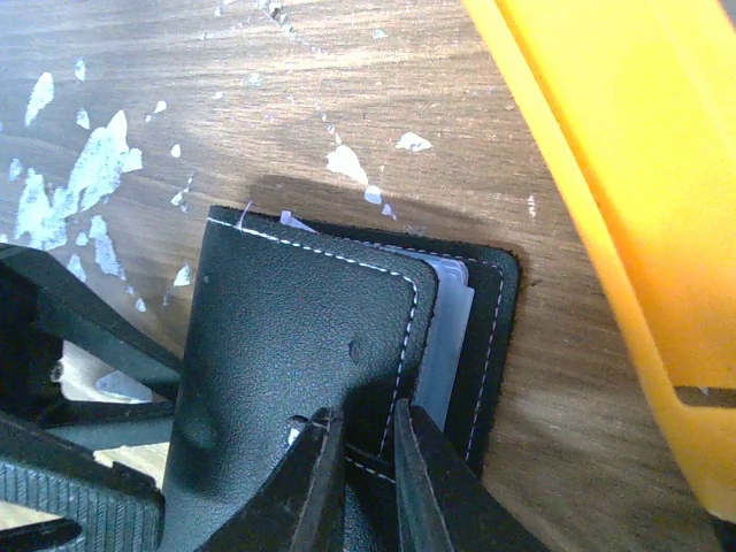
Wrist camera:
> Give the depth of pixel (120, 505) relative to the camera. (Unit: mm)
92
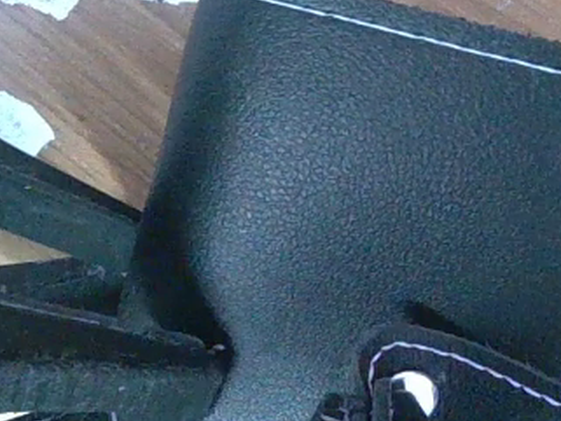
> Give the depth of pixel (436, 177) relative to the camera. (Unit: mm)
93
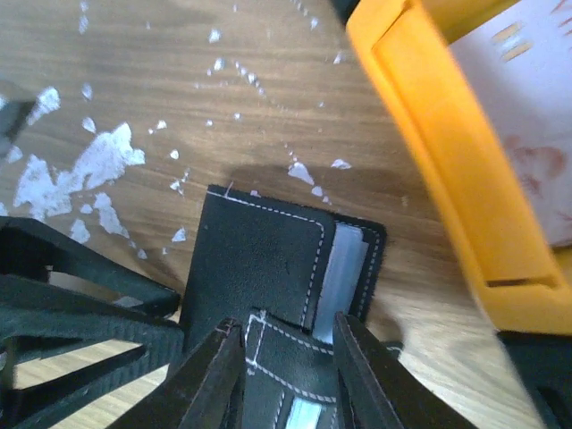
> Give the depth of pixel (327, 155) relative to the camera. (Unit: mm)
161
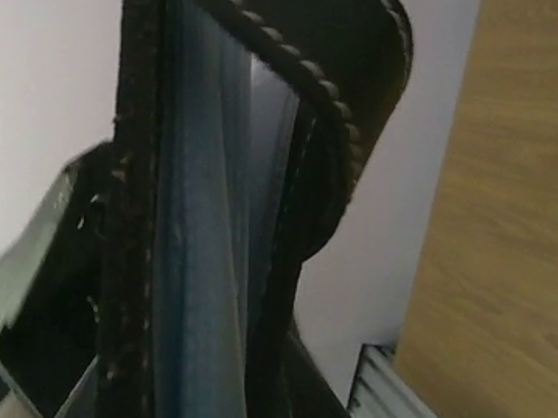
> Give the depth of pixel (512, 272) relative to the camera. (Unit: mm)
583
